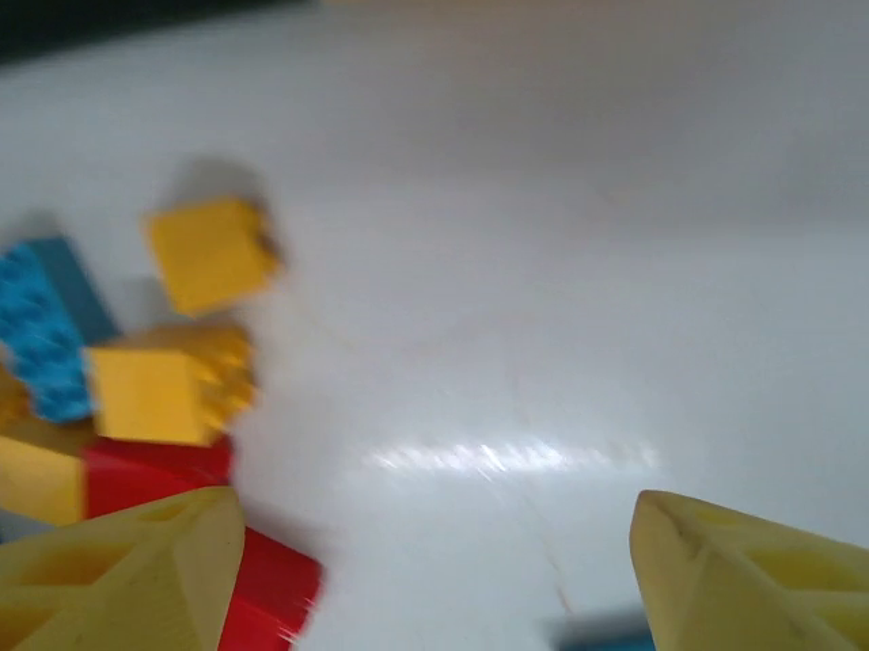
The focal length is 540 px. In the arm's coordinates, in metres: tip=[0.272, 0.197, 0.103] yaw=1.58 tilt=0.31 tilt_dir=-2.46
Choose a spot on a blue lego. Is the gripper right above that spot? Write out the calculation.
Blue lego: pixel (52, 312)
Going straight down, the gripper lands at: (490, 369)
Offset right in the image ≈ -0.154 m
Offset up in the image ≈ 0.016 m
Image right, in the arm's axes = (cos(yaw), sin(yaw)) = (cos(1.58), sin(1.58)) = (-0.009, 1.000)
Image up, in the arm's axes = (-sin(yaw), cos(yaw)) = (-1.000, -0.009)
Move = offset right · image right + offset up · image up = -0.154 · (-0.009, 1.000) + 0.016 · (-1.000, -0.009) = (-0.015, -0.154) m
Goal = tip + move = (0.272, 0.197) + (-0.015, -0.154) = (0.257, 0.043) m
Distance to move = √((-0.015)² + (-0.154)²) = 0.155 m
Lined up (within 0.02 m)? 0.155 ≥ 0.02, so no
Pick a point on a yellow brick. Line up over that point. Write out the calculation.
Yellow brick: pixel (170, 383)
Going straight down, the gripper lands at: (490, 369)
Offset right in the image ≈ -0.099 m
Offset up in the image ≈ -0.002 m
Image right, in the arm's axes = (cos(yaw), sin(yaw)) = (cos(1.58), sin(1.58)) = (-0.009, 1.000)
Image up, in the arm's axes = (-sin(yaw), cos(yaw)) = (-1.000, -0.009)
Move = offset right · image right + offset up · image up = -0.099 · (-0.009, 1.000) + (-0.002) · (-1.000, -0.009) = (0.003, -0.099) m
Goal = tip + move = (0.272, 0.197) + (0.003, -0.099) = (0.275, 0.098) m
Distance to move = √(0.003² + (-0.099)²) = 0.099 m
Lined up already (within 0.02 m)? 0.099 ≥ 0.02, so no
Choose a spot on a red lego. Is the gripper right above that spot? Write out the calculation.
Red lego: pixel (279, 579)
Going straight down, the gripper lands at: (490, 369)
Offset right in the image ≈ -0.076 m
Offset up in the image ≈ -0.084 m
Image right, in the arm's axes = (cos(yaw), sin(yaw)) = (cos(1.58), sin(1.58)) = (-0.009, 1.000)
Image up, in the arm's axes = (-sin(yaw), cos(yaw)) = (-1.000, -0.009)
Move = offset right · image right + offset up · image up = -0.076 · (-0.009, 1.000) + (-0.084) · (-1.000, -0.009) = (0.085, -0.075) m
Goal = tip + move = (0.272, 0.197) + (0.085, -0.075) = (0.357, 0.122) m
Distance to move = √(0.085² + (-0.075)²) = 0.113 m
Lined up (within 0.02 m)? 0.113 ≥ 0.02, so no
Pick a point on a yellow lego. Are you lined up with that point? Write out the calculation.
Yellow lego: pixel (215, 258)
Going straight down, the gripper lands at: (490, 369)
Offset right in the image ≈ -0.085 m
Offset up in the image ≈ 0.037 m
Image right, in the arm's axes = (cos(yaw), sin(yaw)) = (cos(1.58), sin(1.58)) = (-0.009, 1.000)
Image up, in the arm's axes = (-sin(yaw), cos(yaw)) = (-1.000, -0.009)
Move = offset right · image right + offset up · image up = -0.085 · (-0.009, 1.000) + 0.037 · (-1.000, -0.009) = (-0.036, -0.085) m
Goal = tip + move = (0.272, 0.197) + (-0.036, -0.085) = (0.236, 0.112) m
Distance to move = √((-0.036)² + (-0.085)²) = 0.092 m
Lined up (within 0.02 m)? 0.092 ≥ 0.02, so no
